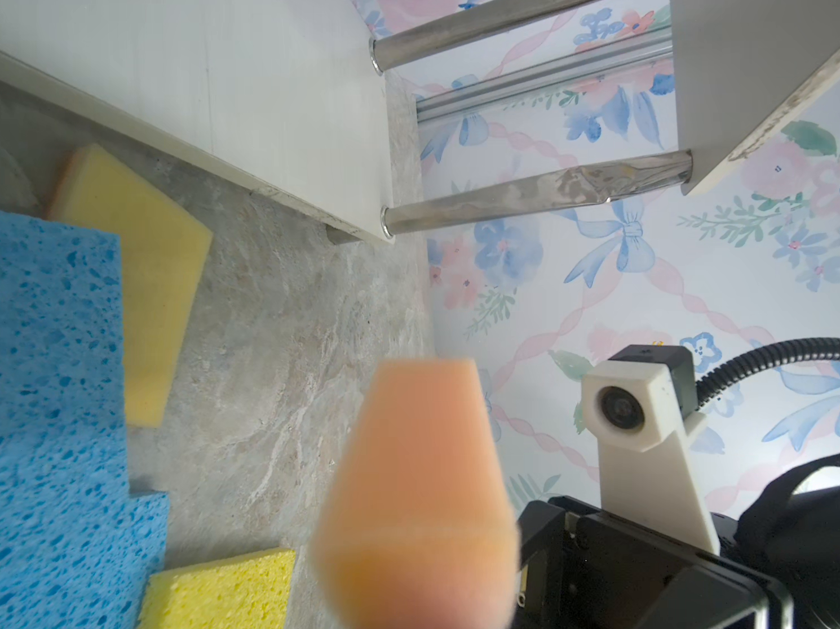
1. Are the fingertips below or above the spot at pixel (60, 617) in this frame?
Above
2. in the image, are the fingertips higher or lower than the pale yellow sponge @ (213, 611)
Higher
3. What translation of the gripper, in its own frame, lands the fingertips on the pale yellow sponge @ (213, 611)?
0.121 m to the left, then 0.147 m down, then 0.070 m forward
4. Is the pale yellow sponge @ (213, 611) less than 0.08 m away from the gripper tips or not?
Nope
